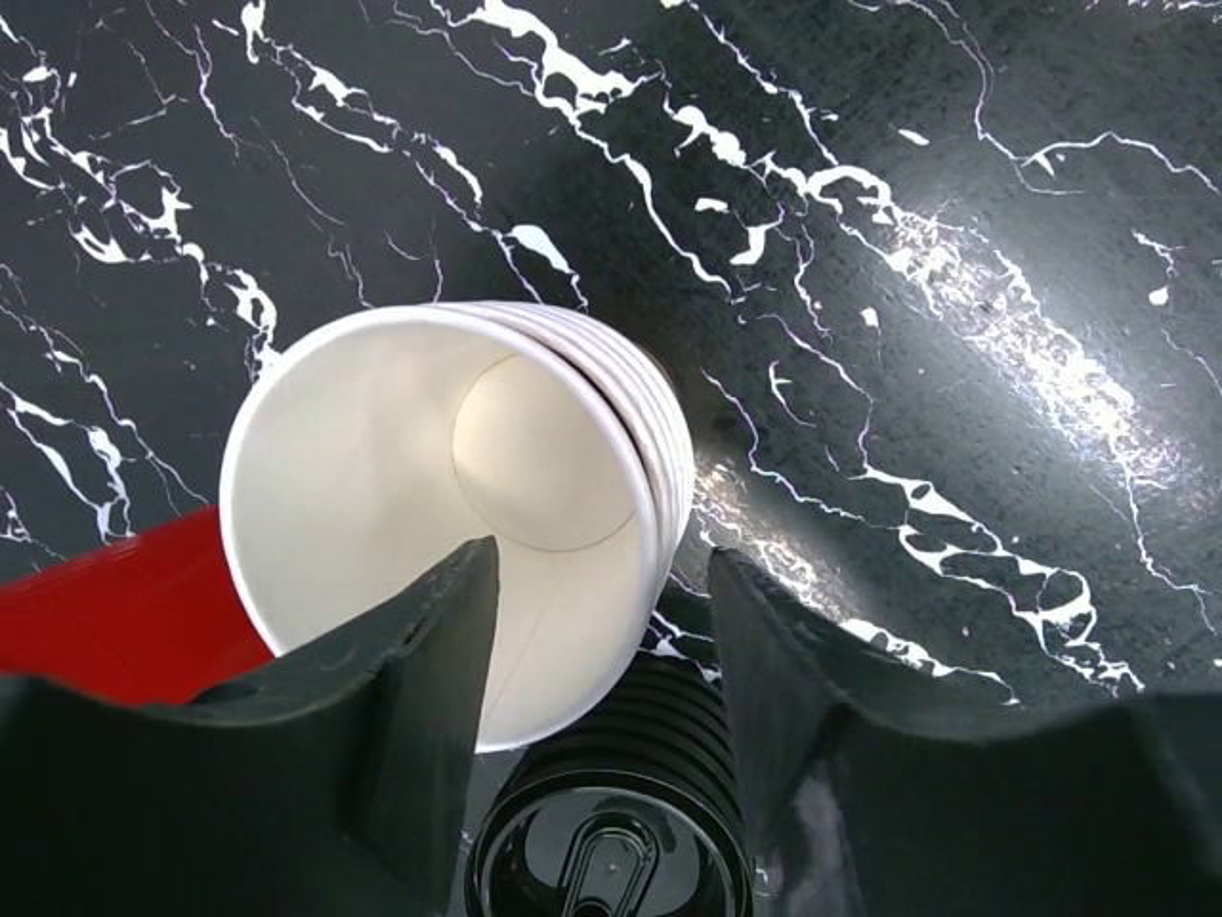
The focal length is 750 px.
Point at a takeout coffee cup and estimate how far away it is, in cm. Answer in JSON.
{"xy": [409, 430], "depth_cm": 19.4}
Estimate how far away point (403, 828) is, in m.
0.082
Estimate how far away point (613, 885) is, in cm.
24.4
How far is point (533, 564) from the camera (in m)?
0.214
